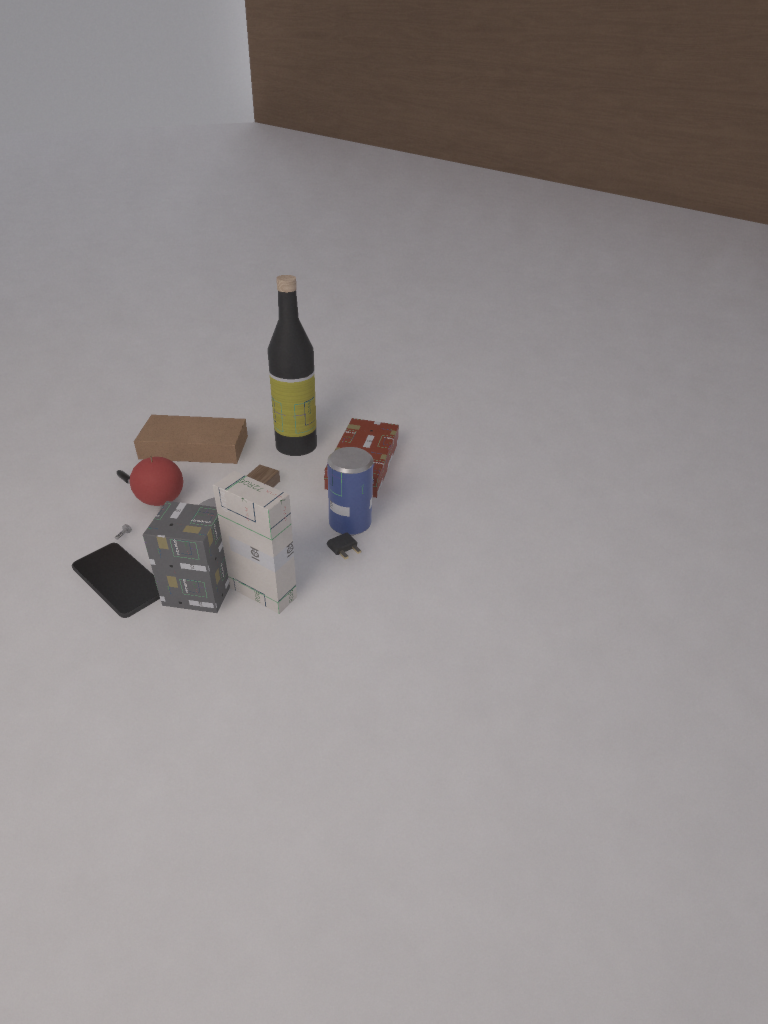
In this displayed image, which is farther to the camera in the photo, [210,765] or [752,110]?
[752,110]

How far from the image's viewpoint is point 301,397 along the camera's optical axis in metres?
1.006

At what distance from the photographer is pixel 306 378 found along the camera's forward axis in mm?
992

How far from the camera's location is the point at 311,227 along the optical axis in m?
2.362

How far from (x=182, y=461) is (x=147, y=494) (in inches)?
6.13

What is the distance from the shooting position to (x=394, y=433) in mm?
1071

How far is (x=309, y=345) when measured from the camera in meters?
0.976

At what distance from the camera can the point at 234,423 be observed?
108.0 cm

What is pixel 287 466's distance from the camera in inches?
41.22

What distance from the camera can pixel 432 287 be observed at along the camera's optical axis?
72.51 inches

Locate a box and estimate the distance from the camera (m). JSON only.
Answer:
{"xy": [257, 540], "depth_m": 0.715}

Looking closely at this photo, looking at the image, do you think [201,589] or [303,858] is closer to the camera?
[303,858]

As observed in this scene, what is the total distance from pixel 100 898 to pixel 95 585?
0.391 meters

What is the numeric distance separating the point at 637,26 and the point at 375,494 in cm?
311.9

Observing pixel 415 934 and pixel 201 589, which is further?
pixel 201 589

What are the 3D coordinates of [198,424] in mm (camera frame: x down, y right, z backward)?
(-157, -334, -1072)

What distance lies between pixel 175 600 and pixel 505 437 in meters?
0.684

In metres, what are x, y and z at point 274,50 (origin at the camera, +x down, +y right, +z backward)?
(-3.542, -0.840, -4.576)
